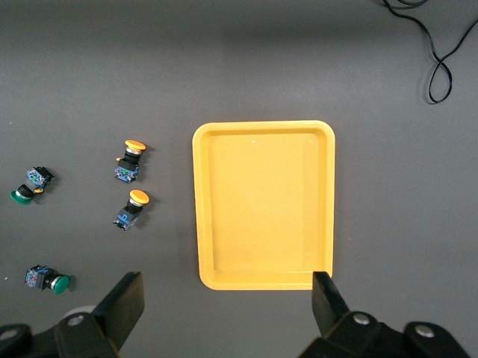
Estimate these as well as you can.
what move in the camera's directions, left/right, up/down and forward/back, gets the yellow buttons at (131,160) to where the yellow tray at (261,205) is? Right by 25.3cm, then down by 8.9cm, then forward by 2.1cm.
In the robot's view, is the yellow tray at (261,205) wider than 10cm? Yes.
